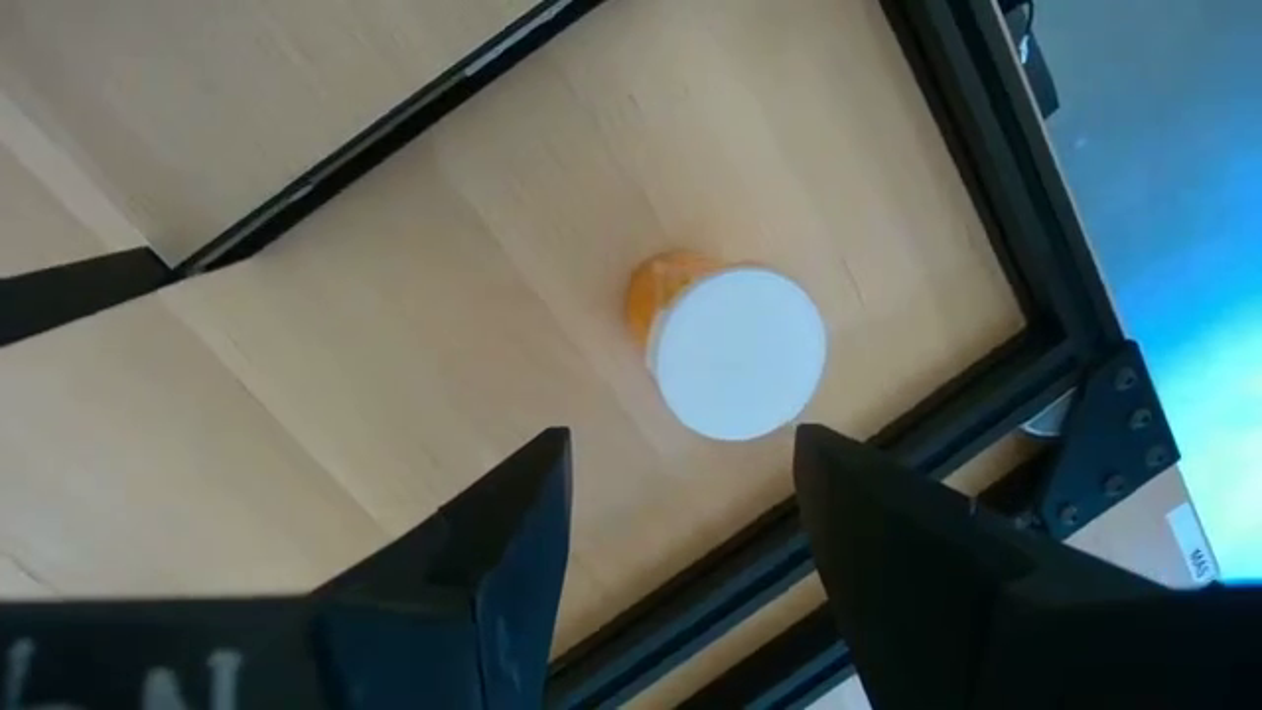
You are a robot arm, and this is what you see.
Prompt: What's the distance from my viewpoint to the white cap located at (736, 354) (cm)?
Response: I'd say 15.8 centimetres.

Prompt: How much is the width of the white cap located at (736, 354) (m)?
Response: Best guess: 0.044 metres.

